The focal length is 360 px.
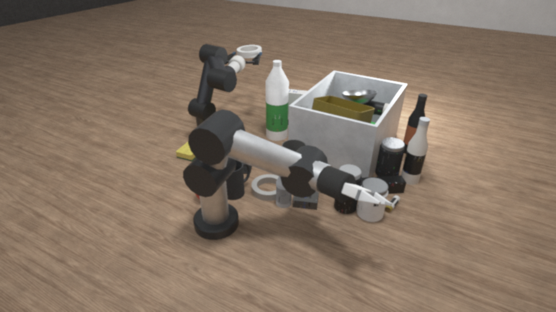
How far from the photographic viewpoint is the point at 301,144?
1.217m

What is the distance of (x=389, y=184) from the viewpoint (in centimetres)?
112.5

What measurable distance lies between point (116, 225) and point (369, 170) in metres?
0.788

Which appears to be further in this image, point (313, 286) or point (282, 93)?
point (282, 93)

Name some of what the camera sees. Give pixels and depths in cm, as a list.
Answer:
- jar [390, 157]: 115.7 cm
- bottle [416, 153]: 112.7 cm

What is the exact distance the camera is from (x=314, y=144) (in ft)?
3.991

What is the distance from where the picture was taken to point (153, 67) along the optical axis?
215.6 cm

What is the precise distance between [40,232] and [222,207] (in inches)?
20.59

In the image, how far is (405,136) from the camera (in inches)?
52.40

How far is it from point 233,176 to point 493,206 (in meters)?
0.804

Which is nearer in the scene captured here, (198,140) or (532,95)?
(198,140)

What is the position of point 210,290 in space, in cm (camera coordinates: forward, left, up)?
(84.1, 15.9, -31.9)

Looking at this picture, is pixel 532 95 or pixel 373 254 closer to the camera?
pixel 373 254

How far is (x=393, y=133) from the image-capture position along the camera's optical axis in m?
1.389

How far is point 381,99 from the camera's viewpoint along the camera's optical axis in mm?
1432

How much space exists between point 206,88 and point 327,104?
0.455m

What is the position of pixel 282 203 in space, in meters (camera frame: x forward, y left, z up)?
(1.079, -0.012, -0.144)

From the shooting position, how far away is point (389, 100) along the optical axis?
141.7cm
